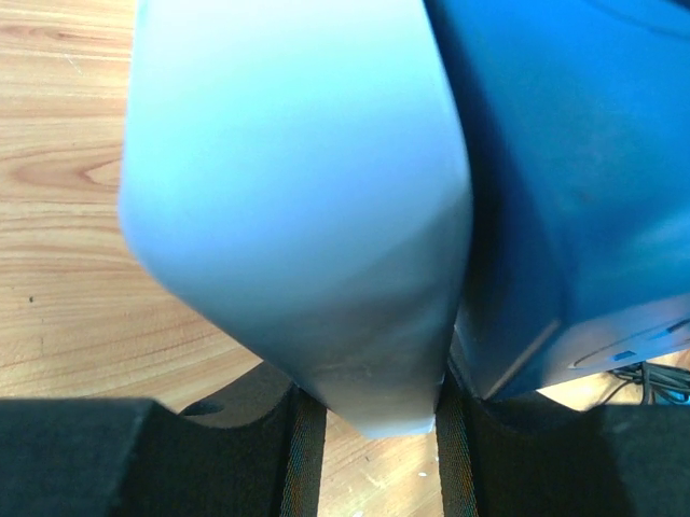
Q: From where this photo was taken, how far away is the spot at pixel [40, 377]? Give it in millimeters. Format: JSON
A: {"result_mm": 156}
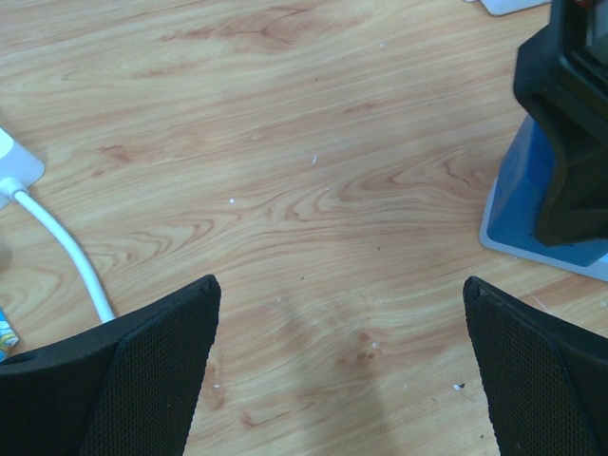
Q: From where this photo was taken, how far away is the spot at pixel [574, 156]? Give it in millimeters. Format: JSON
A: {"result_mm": 126}
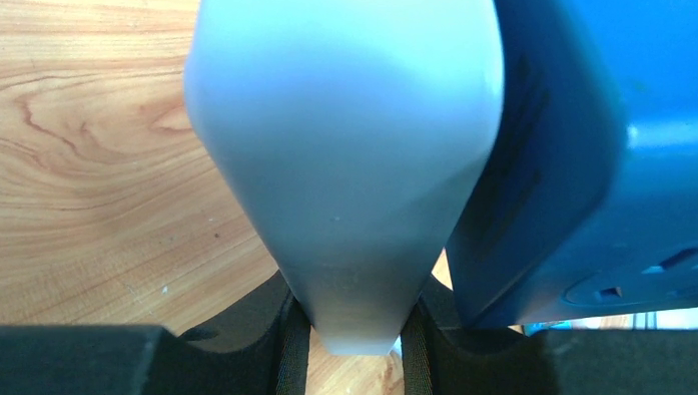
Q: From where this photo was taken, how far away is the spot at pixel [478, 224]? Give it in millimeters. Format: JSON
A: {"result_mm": 68}
